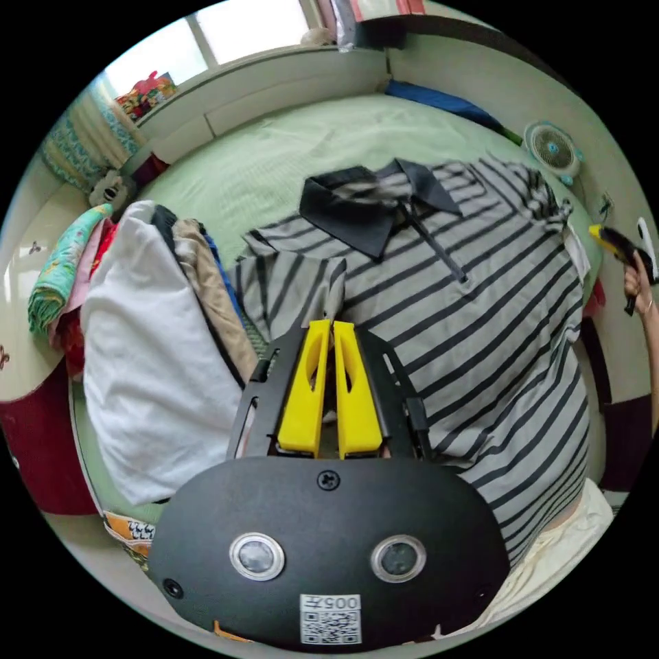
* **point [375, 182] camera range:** 26.2 centimetres
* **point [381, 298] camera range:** 22.9 centimetres
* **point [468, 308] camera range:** 20.6 centimetres
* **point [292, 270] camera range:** 23.4 centimetres
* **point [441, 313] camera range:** 21.1 centimetres
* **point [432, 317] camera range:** 21.2 centimetres
